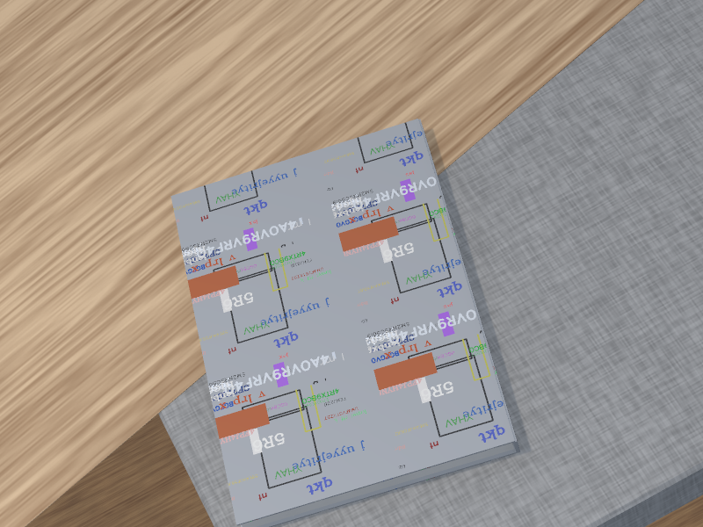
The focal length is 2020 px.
**Question:** camera to the book at 338,328 distance pls
No need to be exact. Reply in plain English.
**Answer:** The camera is 1015 millimetres from the book at 338,328.

**Question:** The spot at pixel 349,501 vs the spot at pixel 118,517: is the first one farther from the camera?
**Answer:** Nope.

**Question:** Let me know the depth of the spot at pixel 609,25. No need to be exact. Reply in plain English.
**Answer:** The spot at pixel 609,25 sits about 1097 millimetres away.

**Question:** The spot at pixel 590,241 and the book at 338,328: distance? No need to be exact. Reply in plain English.
**Answer:** Roughly 135 millimetres in a straight line.

**Question:** distance the spot at pixel 300,381 and the spot at pixel 434,192
No need to be exact. Reply in plain English.
**Answer:** Around 126 millimetres, point to point.

